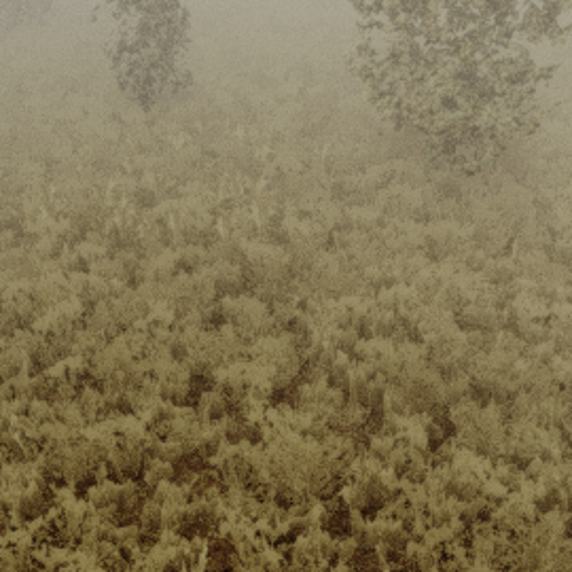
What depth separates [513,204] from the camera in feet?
32.0

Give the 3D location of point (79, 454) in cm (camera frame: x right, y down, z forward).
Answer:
(-188, 152, 585)

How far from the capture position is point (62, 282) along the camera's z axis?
7913 mm

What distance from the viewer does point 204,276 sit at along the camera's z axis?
847 centimetres

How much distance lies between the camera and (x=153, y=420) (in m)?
6.33

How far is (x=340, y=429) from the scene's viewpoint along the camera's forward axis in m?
6.72

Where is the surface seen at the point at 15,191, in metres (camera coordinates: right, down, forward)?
(-4.68, -1.64, 10.98)

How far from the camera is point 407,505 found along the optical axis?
5611 mm

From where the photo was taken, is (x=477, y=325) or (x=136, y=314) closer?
(x=136, y=314)

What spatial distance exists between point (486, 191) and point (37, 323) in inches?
264

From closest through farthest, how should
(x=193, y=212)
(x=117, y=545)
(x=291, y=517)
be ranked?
(x=117, y=545), (x=291, y=517), (x=193, y=212)

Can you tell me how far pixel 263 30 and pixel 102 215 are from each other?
13.5 meters

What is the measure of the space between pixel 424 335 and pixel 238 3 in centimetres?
2178

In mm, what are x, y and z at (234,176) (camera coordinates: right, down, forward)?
(-876, -1673, 10453)

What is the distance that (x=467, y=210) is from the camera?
951 cm

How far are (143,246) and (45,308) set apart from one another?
197 centimetres

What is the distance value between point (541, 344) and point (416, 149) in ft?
17.0

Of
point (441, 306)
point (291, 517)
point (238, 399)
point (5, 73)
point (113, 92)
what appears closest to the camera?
point (291, 517)

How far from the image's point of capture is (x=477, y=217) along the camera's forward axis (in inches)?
374

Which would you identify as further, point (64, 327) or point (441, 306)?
point (441, 306)

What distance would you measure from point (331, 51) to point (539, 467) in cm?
1430

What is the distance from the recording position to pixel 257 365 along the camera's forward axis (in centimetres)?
677

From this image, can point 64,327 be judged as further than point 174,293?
No
